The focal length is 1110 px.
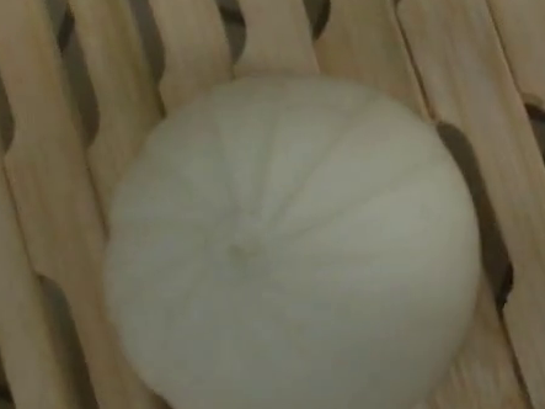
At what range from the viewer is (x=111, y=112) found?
0.666ft

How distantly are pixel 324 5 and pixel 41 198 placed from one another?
60mm

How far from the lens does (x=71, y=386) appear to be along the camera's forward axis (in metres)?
0.201

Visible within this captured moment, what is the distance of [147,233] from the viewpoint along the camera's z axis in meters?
0.153

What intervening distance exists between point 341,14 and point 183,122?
4.8 centimetres

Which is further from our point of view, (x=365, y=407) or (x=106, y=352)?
(x=106, y=352)

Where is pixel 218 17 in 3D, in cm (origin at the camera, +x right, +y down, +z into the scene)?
(-0.9, -3.3, 20.1)

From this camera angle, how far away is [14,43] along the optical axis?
0.209 m

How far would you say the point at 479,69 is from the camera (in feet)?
0.598

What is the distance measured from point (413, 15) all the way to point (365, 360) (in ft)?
0.225

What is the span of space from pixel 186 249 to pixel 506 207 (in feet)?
0.189

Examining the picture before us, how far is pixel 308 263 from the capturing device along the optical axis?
5.62 inches

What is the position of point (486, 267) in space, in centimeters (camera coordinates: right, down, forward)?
(3.5, 1.0, 17.9)

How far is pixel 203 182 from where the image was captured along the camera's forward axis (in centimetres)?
14.9

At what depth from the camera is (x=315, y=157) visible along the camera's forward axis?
5.77 inches

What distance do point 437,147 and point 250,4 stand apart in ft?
0.181

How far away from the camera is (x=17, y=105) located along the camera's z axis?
0.682ft

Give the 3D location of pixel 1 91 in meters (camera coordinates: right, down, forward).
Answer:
(-0.047, -0.020, 0.209)
